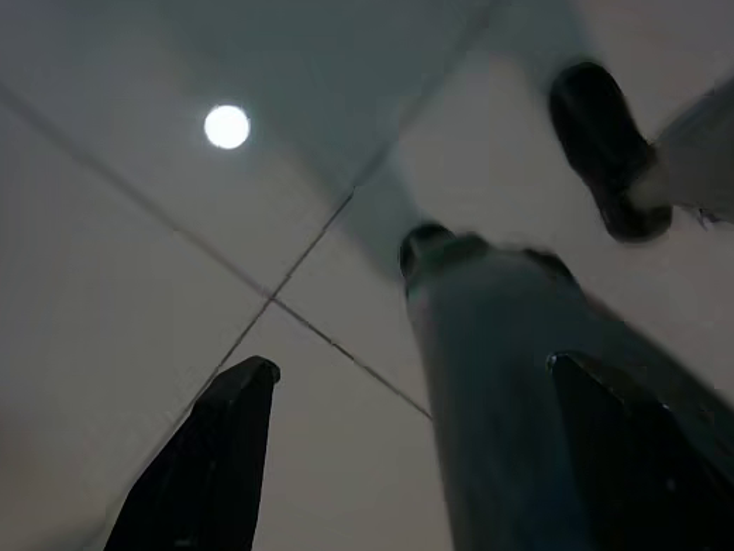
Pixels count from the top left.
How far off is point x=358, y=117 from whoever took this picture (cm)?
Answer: 59.0 centimetres
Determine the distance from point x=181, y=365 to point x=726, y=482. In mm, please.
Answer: 638 millimetres
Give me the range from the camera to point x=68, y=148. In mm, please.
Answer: 591 millimetres
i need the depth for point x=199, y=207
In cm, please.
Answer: 60.7 centimetres
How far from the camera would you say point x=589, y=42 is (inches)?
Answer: 22.8 inches
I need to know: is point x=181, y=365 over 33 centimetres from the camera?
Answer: yes
